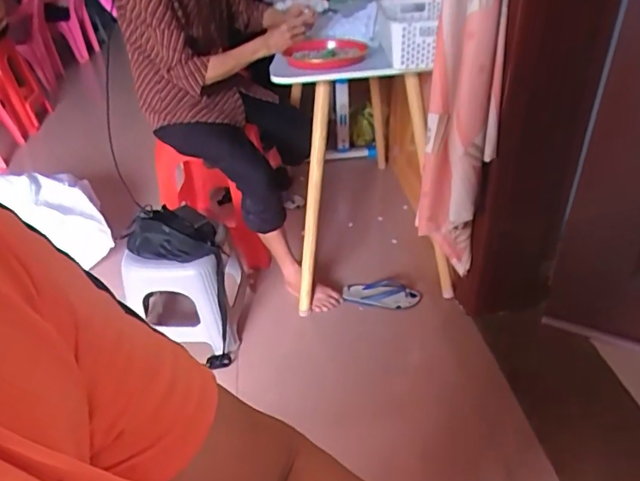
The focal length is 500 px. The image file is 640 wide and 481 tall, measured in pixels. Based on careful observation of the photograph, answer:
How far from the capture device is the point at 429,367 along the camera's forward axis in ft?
4.666

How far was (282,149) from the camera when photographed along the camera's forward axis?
1814 millimetres

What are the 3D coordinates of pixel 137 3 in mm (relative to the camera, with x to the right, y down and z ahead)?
(-454, -591, 1251)

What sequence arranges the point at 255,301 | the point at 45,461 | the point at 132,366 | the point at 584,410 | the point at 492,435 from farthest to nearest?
1. the point at 255,301
2. the point at 584,410
3. the point at 492,435
4. the point at 132,366
5. the point at 45,461

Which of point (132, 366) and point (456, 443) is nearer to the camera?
point (132, 366)

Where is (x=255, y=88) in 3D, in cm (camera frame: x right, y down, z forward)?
(-20.7, -48.3, 160.1)

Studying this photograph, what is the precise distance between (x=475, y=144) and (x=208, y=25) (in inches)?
33.26

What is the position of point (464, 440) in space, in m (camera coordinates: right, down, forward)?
(0.379, 0.523, 1.315)

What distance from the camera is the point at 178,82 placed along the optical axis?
51.93 inches

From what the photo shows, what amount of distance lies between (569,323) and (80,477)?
1481mm

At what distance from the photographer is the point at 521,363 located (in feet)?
4.860

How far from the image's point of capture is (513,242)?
1.372m

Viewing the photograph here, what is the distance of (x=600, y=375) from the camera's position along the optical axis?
1.368m

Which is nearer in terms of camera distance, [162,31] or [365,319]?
[162,31]

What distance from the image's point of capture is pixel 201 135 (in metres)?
1.367

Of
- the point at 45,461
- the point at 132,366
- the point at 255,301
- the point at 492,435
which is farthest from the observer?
the point at 255,301

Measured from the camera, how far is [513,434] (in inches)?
47.27

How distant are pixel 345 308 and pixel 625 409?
0.804m

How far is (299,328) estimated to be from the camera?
5.207 feet

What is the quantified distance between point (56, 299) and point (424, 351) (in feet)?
4.470

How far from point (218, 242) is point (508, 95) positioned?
31.44 inches

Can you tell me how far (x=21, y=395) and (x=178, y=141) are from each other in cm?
128.1

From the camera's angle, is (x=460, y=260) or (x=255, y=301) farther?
(x=255, y=301)
